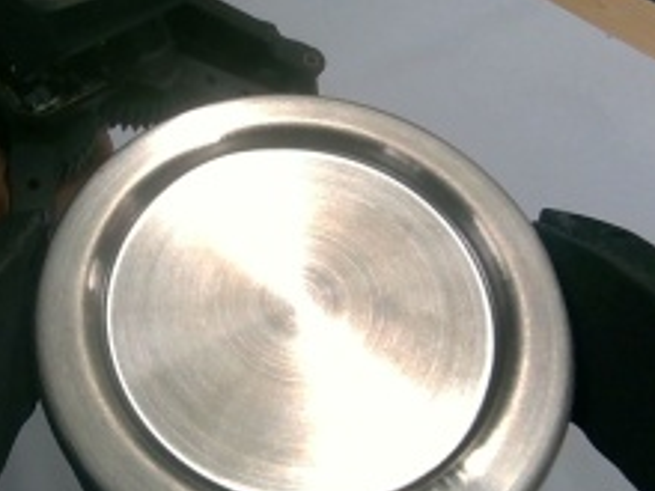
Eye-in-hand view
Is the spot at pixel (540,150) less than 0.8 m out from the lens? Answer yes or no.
yes
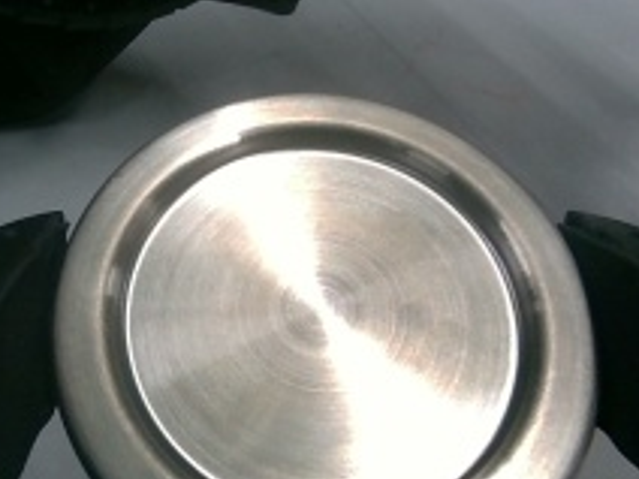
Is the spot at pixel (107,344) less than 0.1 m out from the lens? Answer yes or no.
yes
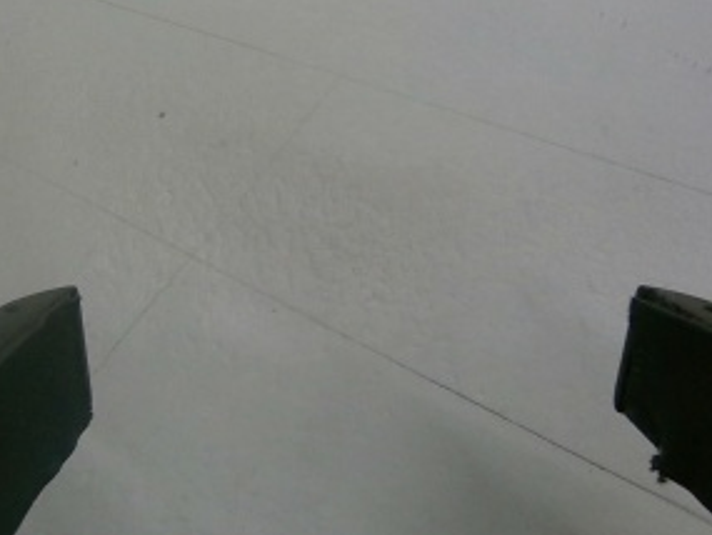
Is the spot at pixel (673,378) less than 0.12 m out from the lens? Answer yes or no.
yes
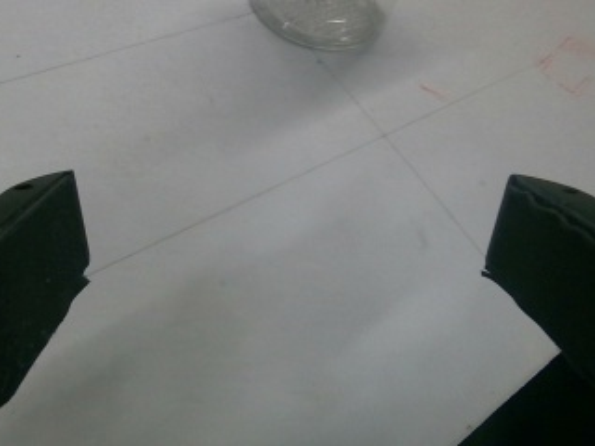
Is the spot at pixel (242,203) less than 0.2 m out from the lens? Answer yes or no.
yes
